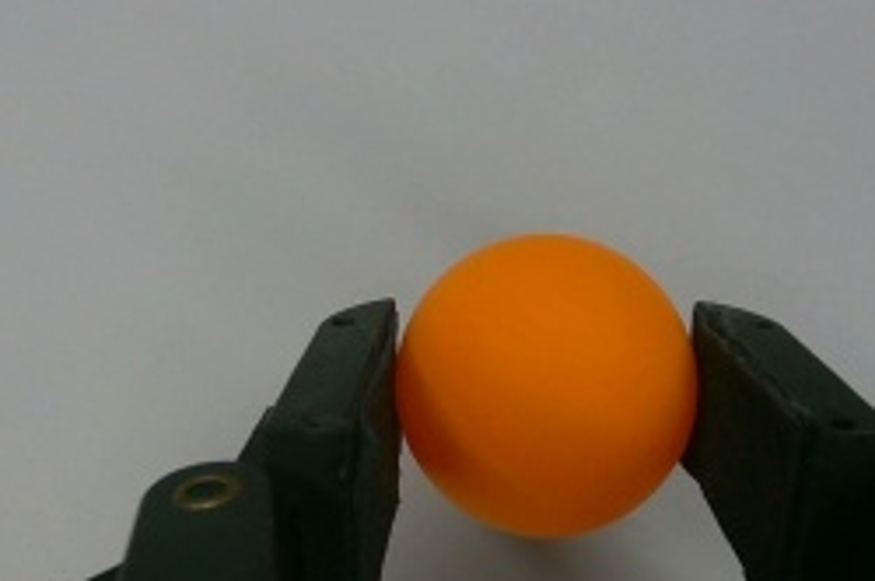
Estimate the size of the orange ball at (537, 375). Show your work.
True size ≈ 3.5 cm
Opposite edges: (441, 279), (653, 492)
Size in pixels = √((653 - 441)² + (492 - 279)²) = 301 px
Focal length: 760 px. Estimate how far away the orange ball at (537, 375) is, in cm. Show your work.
Depth = focal length × true size / size in pixels = 760 × 3.5 / 301 = 8.8 cm
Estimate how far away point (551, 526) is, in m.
0.088
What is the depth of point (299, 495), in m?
0.071
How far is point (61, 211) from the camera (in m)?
0.160
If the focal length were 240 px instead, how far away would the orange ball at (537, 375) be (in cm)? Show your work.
Depth = focal length × true size / size in pixels = 240 × 3.5 / 301 = 2.8 cm
